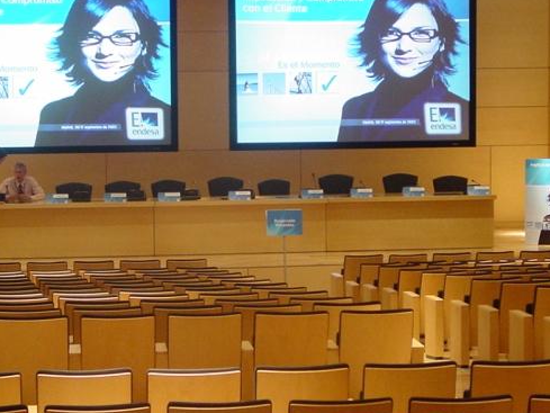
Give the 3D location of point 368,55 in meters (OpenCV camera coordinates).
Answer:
(1.36, -2.19, 18.76)

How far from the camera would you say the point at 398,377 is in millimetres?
6503

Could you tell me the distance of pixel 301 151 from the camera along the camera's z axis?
19414 mm

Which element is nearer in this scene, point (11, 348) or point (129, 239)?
point (11, 348)

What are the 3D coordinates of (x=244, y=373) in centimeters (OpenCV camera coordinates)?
(-19, 102, 783)

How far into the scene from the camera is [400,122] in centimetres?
1883

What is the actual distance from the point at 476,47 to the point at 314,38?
8.39 ft

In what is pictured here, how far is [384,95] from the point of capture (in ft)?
61.7

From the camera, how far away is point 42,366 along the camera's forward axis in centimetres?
762

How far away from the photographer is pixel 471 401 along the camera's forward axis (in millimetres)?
5533

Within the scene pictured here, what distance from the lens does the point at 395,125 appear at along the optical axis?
1884 cm

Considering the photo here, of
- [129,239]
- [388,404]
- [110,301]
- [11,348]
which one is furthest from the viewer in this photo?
[129,239]

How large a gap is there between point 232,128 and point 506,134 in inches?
176

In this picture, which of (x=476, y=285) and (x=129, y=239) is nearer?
(x=476, y=285)

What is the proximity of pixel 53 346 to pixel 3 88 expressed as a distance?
36.7ft

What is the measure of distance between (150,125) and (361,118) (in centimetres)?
310

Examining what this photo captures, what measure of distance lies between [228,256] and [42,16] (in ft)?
14.9

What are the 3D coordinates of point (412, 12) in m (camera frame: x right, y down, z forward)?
(1.98, -2.80, 18.68)

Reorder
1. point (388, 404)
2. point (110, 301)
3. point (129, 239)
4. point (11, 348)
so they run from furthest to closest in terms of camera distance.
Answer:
point (129, 239) → point (110, 301) → point (11, 348) → point (388, 404)

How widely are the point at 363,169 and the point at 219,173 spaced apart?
7.21 feet

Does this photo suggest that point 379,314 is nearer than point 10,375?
No

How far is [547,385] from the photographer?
6.54 metres

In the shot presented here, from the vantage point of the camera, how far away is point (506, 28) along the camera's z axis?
20113 millimetres
